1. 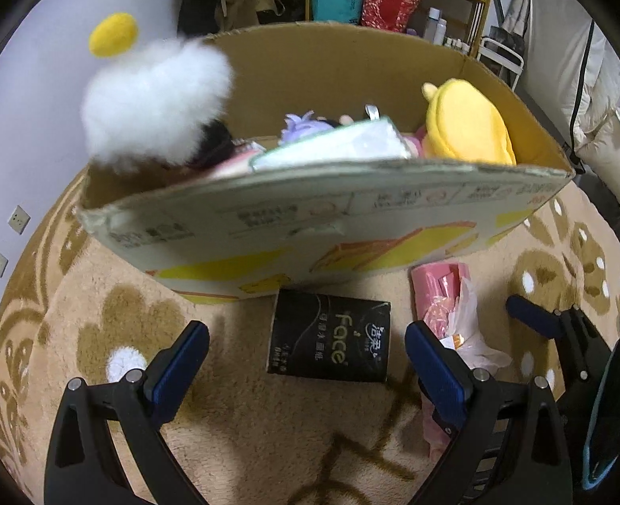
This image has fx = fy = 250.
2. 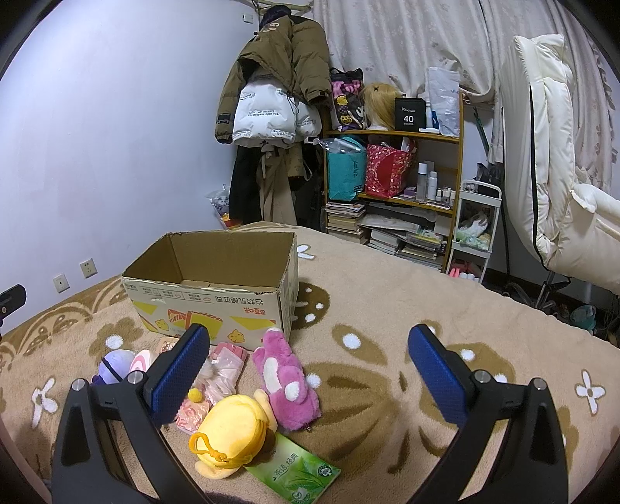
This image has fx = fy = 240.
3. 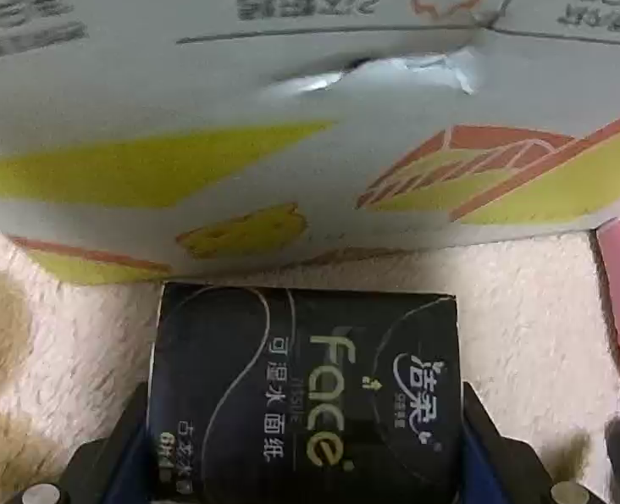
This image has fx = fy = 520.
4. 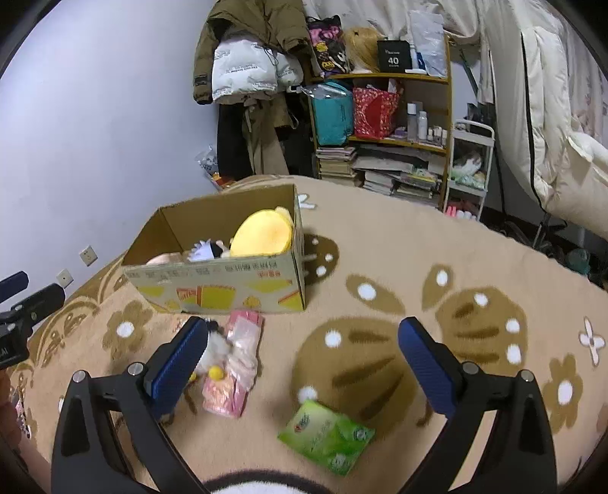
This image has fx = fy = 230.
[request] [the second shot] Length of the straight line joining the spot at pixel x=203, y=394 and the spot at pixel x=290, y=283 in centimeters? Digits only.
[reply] 18
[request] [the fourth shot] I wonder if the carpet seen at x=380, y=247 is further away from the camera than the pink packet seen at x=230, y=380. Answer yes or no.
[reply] Yes.
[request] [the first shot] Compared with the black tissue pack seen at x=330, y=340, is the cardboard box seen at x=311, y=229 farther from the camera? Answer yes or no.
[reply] No.
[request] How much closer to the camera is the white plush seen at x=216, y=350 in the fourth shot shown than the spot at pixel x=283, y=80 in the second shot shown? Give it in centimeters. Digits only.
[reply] 61
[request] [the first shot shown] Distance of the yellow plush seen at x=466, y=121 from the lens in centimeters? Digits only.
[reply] 11
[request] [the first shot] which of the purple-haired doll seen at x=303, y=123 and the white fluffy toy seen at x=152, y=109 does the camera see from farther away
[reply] purple-haired doll
